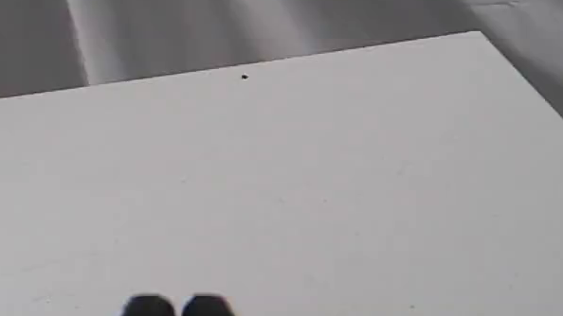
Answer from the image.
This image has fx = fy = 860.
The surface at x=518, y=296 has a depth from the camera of 35.8 cm.
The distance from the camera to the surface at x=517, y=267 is 37.2 cm.
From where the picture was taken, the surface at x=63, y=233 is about 42.1 cm away.
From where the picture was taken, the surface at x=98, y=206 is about 43.7 cm away.
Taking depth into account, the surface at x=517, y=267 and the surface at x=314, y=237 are 8.7 cm apart.
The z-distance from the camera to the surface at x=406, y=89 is 50.7 cm.
